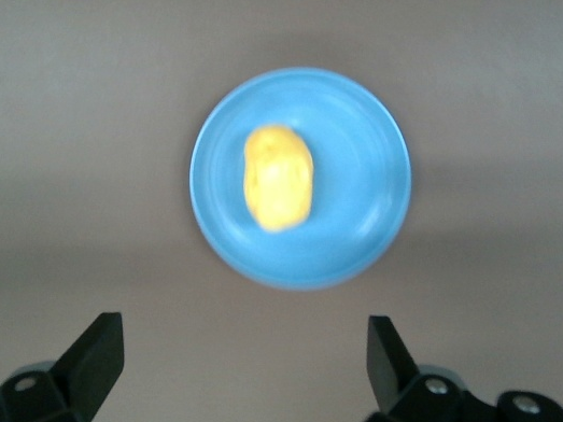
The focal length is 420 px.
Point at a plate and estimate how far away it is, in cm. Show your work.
Position in the image: (353, 139)
Edge pixels: (189, 178), (410, 178)
Apparent span = 410 - 189 = 221 px
True span ≈ 20.3 cm
Depth = focal length · true span / apparent span = 420 · 20.3 / 221 = 38.6 cm
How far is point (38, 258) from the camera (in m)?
0.412
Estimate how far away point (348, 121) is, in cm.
38.5
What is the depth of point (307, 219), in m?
0.399
